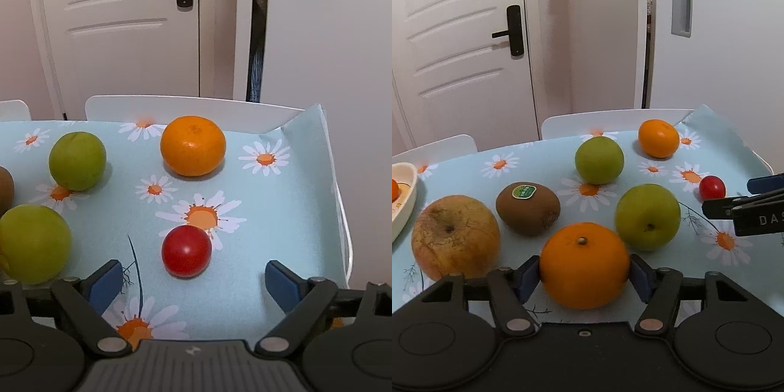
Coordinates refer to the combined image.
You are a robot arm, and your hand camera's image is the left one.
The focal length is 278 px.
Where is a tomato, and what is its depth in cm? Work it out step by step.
Pixel: (186, 251)
Endpoints: (181, 278), (191, 225)
Size in the image = sqrt((191 - 181)**2 + (278 - 225)**2) = 54 px
Physical size ~ 3.4 cm
Depth = focal length * physical size / size in the image = 278 * 3.4 / 54 = 17.5 cm
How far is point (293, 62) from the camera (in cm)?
29.9
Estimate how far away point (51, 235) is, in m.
0.151
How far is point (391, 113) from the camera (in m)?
0.303
